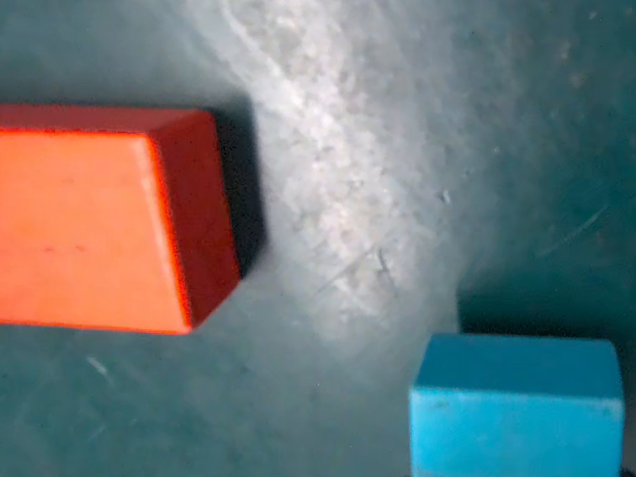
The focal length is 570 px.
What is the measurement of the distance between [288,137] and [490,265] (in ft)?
0.13

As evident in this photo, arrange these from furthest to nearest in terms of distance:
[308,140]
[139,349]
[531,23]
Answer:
[139,349] → [308,140] → [531,23]

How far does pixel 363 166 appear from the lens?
94mm

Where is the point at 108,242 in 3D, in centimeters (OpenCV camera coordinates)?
(-2.9, 0.0, 9.9)

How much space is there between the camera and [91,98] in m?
0.11

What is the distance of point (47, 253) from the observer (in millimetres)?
104

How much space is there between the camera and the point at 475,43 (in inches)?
3.15

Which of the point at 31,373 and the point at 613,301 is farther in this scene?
the point at 31,373

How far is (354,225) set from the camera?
3.88 inches

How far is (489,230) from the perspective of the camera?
0.09m

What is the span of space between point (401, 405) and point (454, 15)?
0.218 ft

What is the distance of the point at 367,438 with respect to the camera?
0.11m

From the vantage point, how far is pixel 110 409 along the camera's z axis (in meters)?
0.13

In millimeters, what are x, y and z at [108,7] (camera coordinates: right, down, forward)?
(-30, -34, 101)

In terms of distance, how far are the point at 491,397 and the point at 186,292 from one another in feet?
0.16

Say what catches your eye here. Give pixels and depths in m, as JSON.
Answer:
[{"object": "teal block", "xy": [516, 421], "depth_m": 0.074}]

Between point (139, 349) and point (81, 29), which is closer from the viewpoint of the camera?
point (81, 29)
